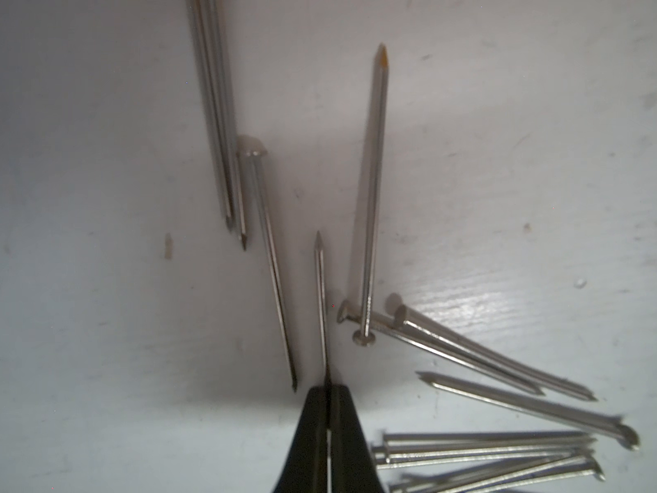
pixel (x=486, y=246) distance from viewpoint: 76 mm
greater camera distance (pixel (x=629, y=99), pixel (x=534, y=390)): pixel (x=534, y=390)
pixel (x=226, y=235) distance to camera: 78 mm
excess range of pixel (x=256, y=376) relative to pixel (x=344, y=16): 29 mm
